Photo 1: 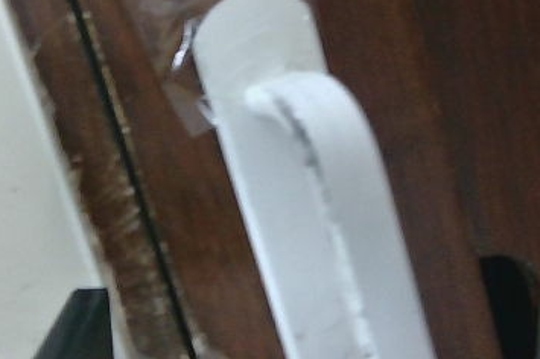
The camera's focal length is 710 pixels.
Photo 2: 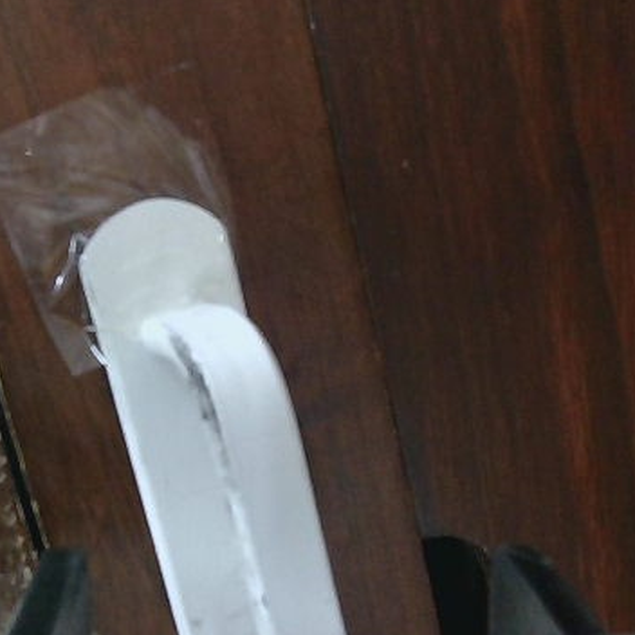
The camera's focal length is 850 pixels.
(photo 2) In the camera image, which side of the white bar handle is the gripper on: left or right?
right
